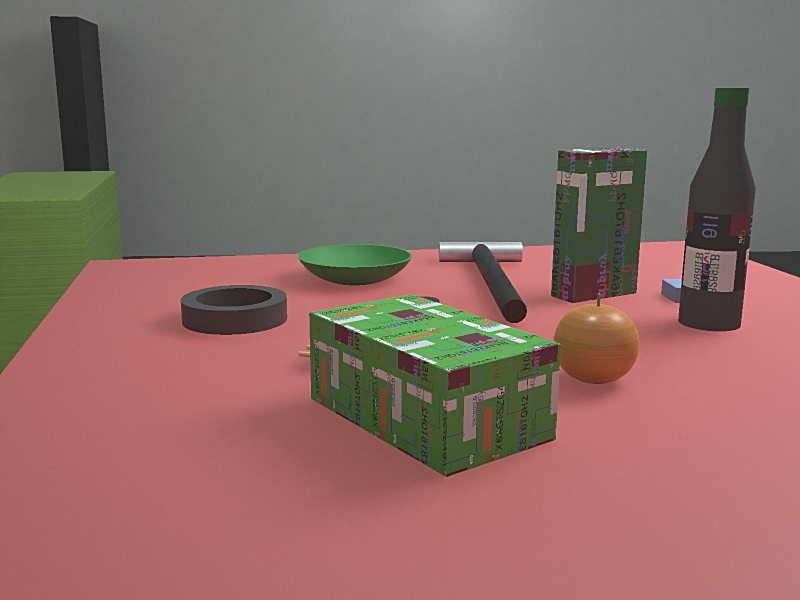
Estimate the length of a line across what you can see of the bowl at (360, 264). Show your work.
Physical size ≈ 12.0 cm
Edges: (303, 264), (406, 264)
Apparent size = 406 - 303 = 103 px
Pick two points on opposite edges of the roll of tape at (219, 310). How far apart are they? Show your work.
Physical size ≈ 10.1 cm
Edges: (181, 310), (286, 310)
Apparent size = 286 - 181 = 105 px
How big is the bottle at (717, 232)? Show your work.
Physical size ≈ 23.1 cm
Edges: (708, 330), (732, 88)
Apparent size = √((732 - 708)² + (330 - 88)²) = 243 px
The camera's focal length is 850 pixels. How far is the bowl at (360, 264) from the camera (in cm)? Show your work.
Distance from the camera = focal length × physical size / apparent size = 850 × 12.0 / 103 = 99.0 cm
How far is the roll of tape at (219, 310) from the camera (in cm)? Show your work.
Distance from the camera = focal length × physical size / apparent size = 850 × 10.1 / 105 = 81.8 cm
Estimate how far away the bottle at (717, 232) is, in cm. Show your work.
Distance from the camera = focal length × physical size / apparent size = 850 × 23.1 / 243 = 80.8 cm
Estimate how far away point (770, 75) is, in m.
4.224
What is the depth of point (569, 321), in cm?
67.7
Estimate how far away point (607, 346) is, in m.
0.658
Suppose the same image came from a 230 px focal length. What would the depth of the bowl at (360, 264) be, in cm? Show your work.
Distance from the camera = focal length × physical size / apparent size = 230 × 12.0 / 103 = 26.8 cm
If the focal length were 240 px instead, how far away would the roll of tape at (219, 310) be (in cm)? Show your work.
Distance from the camera = focal length × physical size / apparent size = 240 × 10.1 / 105 = 23.1 cm
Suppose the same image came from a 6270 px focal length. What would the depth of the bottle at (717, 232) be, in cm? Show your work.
Distance from the camera = focal length × physical size / apparent size = 6270 × 23.1 / 243 = 596.0 cm
